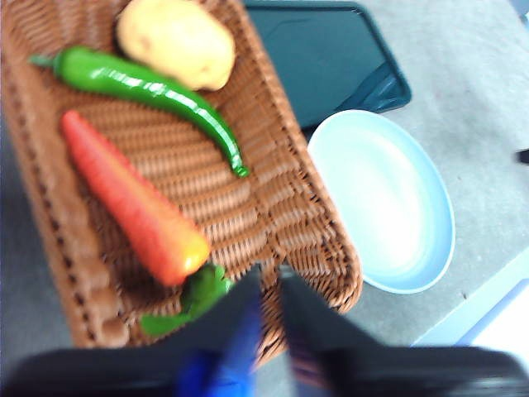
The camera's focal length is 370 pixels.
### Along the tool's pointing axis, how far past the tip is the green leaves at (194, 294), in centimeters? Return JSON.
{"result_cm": 9.5}

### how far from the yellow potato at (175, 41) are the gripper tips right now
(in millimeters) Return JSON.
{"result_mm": 228}

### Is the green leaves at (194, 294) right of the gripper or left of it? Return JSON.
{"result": "left"}

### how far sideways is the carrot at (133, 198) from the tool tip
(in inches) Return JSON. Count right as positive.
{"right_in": -3.5}

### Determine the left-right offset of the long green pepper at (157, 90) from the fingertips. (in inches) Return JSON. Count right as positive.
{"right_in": -3.5}

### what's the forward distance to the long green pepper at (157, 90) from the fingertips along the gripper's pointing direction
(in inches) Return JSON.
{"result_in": 7.7}

